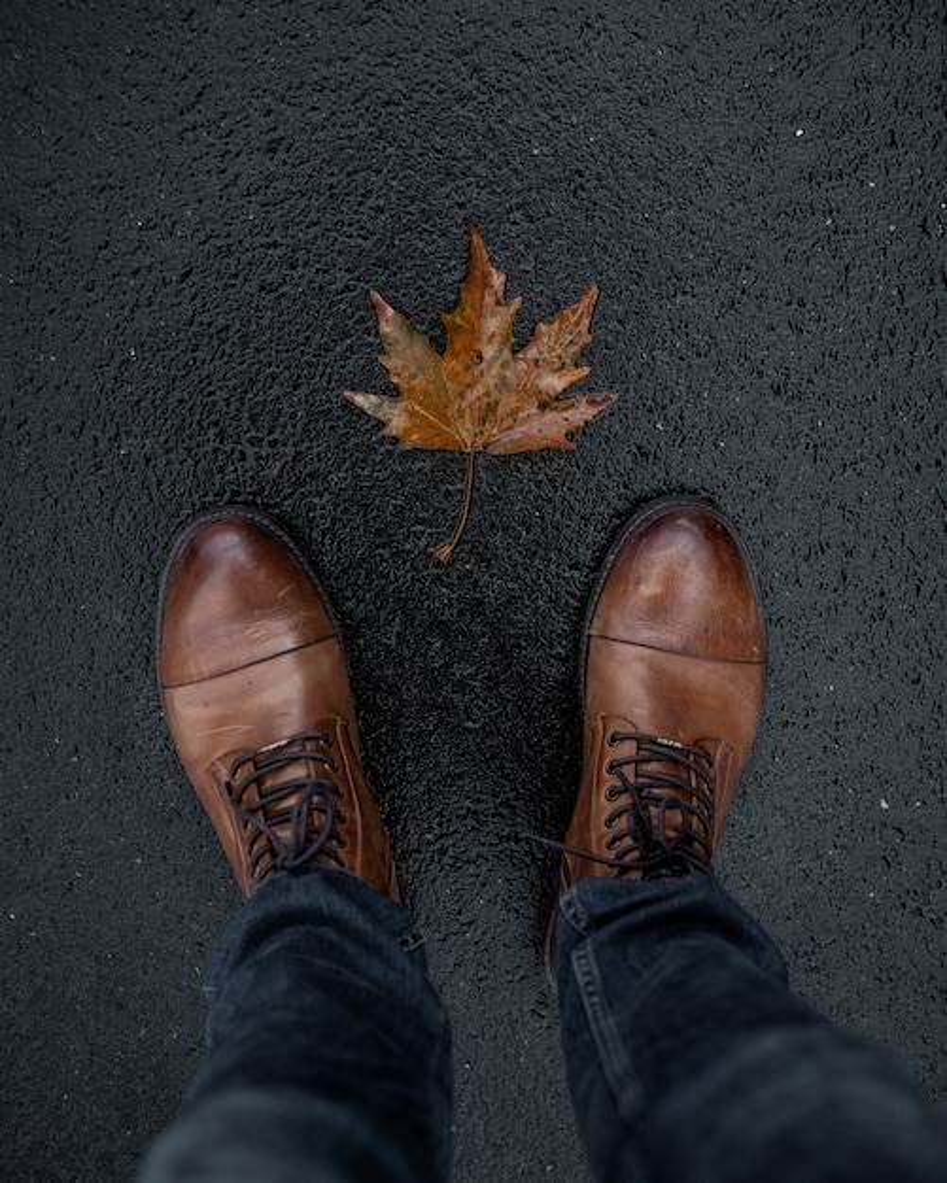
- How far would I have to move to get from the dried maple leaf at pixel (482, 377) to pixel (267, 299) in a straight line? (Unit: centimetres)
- Somewhere around 14.0 cm.
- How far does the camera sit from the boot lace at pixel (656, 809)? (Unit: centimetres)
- Roughly 69.1 cm from the viewpoint.
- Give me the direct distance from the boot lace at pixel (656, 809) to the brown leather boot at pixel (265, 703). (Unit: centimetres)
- ~24.1 cm
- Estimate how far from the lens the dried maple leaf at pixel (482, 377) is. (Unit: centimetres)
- The dried maple leaf at pixel (482, 377) sits about 67.1 cm away.
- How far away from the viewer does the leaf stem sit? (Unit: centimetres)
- About 70.3 cm.
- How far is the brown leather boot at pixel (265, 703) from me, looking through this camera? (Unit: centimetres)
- Close to 70.7 cm.
